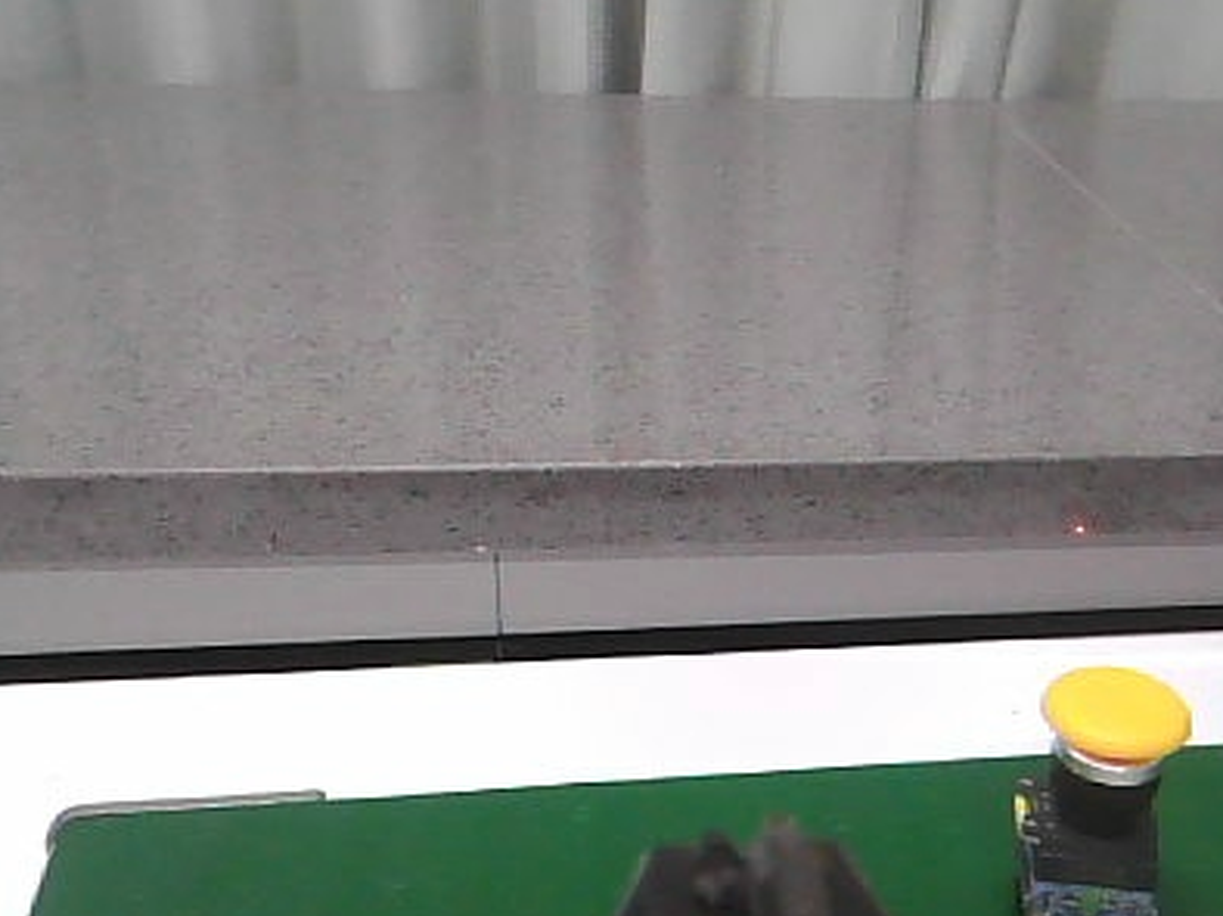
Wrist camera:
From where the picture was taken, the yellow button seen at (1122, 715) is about 42 centimeters away.
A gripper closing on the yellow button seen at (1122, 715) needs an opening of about 4 centimeters.
